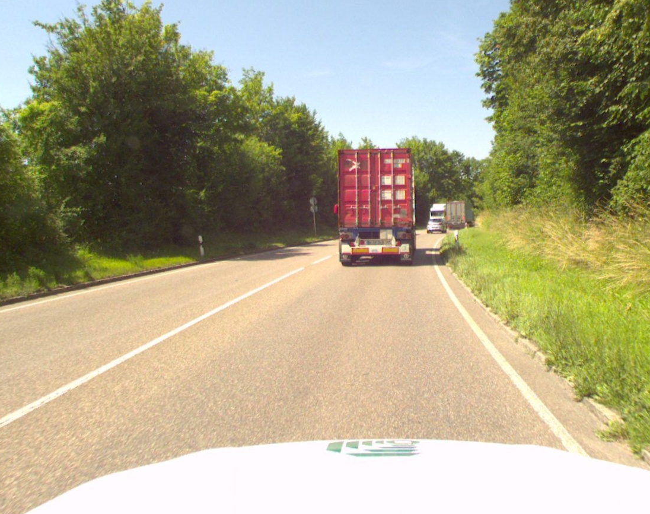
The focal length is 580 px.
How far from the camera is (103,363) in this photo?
615 cm

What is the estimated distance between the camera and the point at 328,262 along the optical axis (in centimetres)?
1881

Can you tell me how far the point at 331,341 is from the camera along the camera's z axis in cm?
694

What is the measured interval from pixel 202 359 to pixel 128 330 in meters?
2.17

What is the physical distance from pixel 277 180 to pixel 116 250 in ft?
76.3

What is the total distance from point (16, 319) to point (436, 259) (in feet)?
42.5

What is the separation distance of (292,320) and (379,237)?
10301mm

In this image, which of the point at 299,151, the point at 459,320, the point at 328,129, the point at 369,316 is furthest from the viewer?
the point at 328,129

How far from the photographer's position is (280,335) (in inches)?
294

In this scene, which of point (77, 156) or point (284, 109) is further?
point (284, 109)

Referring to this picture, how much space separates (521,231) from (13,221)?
53.3 ft

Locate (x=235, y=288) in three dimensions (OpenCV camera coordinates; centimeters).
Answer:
(-186, 63, 1239)

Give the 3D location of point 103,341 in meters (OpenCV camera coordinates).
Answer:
(-2.68, 1.00, 7.32)

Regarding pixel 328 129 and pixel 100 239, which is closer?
pixel 100 239

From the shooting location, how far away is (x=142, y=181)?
25.2 metres

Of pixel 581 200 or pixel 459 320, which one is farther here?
pixel 581 200

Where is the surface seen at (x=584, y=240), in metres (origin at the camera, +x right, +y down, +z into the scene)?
(6.01, -0.38, 12.91)

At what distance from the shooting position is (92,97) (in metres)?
23.5

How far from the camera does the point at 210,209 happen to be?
112 ft

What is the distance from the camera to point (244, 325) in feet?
26.7

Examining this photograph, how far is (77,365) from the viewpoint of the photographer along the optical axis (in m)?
6.15

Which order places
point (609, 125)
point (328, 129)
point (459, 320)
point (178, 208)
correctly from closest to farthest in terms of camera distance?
point (459, 320) → point (609, 125) → point (178, 208) → point (328, 129)

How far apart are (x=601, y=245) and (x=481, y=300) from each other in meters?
3.64
